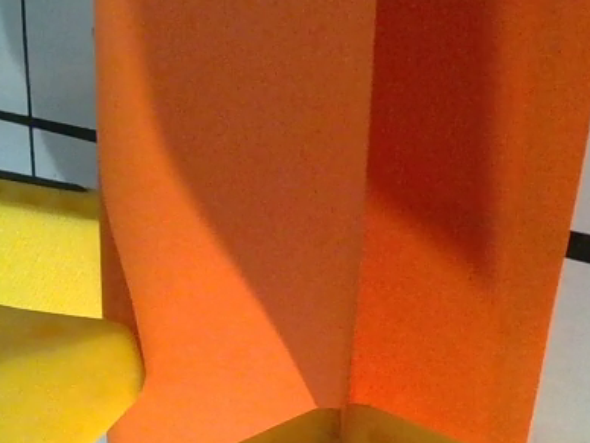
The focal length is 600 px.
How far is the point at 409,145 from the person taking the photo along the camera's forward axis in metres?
0.09

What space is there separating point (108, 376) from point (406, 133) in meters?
0.07

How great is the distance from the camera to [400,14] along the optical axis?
0.294 ft

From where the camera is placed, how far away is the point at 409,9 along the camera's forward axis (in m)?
0.09

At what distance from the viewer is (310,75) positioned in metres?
0.09

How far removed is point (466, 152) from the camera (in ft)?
0.29

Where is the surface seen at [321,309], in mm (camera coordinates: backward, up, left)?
(-97, -14, -4)

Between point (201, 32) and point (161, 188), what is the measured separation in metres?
0.03

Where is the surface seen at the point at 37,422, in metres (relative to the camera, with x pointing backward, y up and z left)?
(-0.101, -0.033, 0.042)

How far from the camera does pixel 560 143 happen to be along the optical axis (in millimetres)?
80

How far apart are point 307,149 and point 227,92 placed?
18 millimetres

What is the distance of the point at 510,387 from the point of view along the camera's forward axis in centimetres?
9.0

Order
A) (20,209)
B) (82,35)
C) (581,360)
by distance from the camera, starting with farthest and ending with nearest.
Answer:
(82,35)
(20,209)
(581,360)

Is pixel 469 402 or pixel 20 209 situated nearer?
pixel 469 402

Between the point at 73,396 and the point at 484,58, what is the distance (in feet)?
0.28

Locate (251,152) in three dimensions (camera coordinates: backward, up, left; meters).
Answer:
(-0.099, 0.011, 0.007)

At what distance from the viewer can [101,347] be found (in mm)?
109

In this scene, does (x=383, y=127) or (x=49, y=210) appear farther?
(x=49, y=210)

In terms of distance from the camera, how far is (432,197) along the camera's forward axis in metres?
0.09

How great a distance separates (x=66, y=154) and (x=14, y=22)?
0.204ft

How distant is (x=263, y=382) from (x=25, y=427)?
3.9cm

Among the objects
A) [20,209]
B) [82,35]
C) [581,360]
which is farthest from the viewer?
[82,35]

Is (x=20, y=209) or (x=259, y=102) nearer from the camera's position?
(x=259, y=102)
